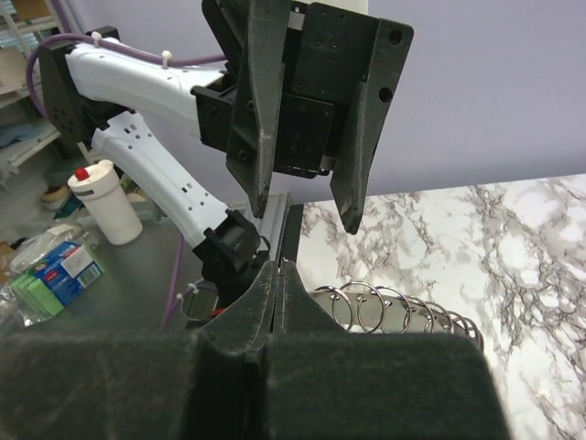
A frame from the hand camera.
Quick one: depth of the spot at pixel column 187, row 231?
1) 1.011 meters 2) 0.707 meters 3) 0.494 meters
3)

Looking at this photo, what's the depth of the spot at pixel column 124, row 230?
1) 1.446 meters 2) 0.761 meters
2)

Say the depth of the spot at pixel column 455, row 190.
1) 0.707 meters 2) 1.180 meters
1)

Please tell me the depth of the spot at pixel column 489, row 74 as seen from the camera.
1) 0.620 meters 2) 0.374 meters
1)

What's the camera depth reading for the spot at pixel column 398, row 128?
1) 1.330 meters 2) 0.187 meters 3) 0.692 meters 4) 0.360 meters
3)

Estimate depth: the spot at pixel column 411, row 265.
1) 1.168 meters 2) 0.820 meters 3) 0.575 meters 4) 1.664 meters
3)

